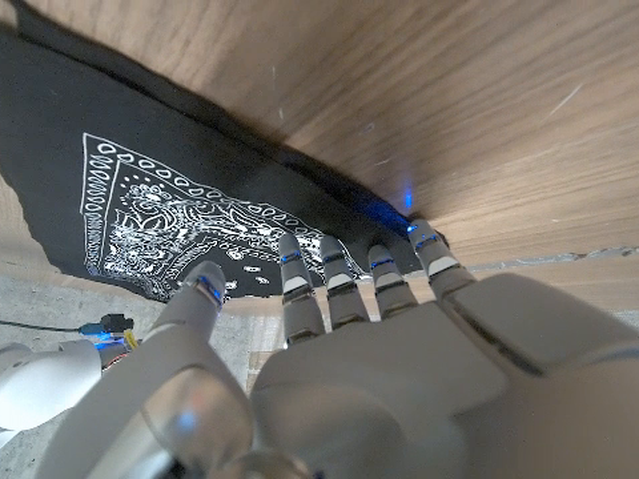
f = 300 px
nearer the camera? point x=28, y=250 or point x=494, y=226
Answer in JSON.
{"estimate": "point x=494, y=226"}

Estimate depth: point x=450, y=51. Report lengths in millimeters. Answer in JSON.
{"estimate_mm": 94}

Of point x=554, y=100 and point x=539, y=258, which lies nearer to the camera? Answer in JSON.
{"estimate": "point x=554, y=100"}

Distance from camera: which is greater, point x=626, y=63 or point x=4, y=190? Answer in JSON.
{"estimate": "point x=4, y=190"}

